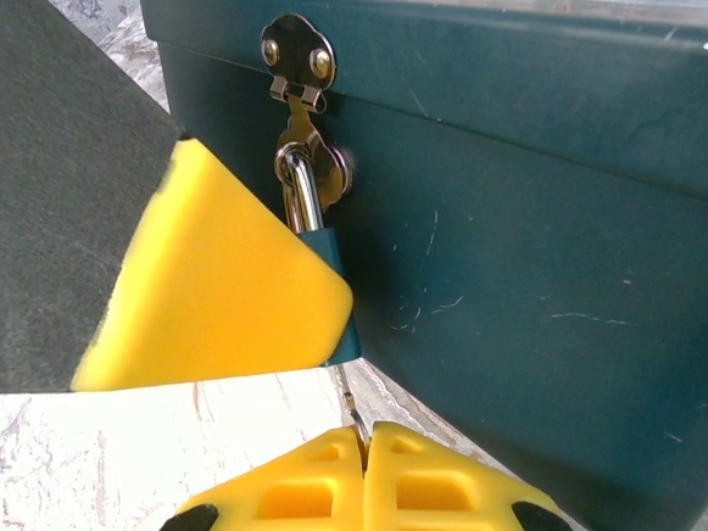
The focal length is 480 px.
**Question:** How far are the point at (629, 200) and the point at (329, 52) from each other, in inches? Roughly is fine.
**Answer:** 2 in

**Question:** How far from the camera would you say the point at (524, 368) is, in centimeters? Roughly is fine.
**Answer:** 8 cm

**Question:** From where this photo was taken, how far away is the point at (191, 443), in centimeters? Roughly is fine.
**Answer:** 21 cm

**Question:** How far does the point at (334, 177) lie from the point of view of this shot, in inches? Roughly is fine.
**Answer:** 4 in

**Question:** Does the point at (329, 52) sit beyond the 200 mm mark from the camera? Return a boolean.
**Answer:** false

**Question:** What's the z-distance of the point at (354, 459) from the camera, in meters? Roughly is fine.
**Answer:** 0.08 m

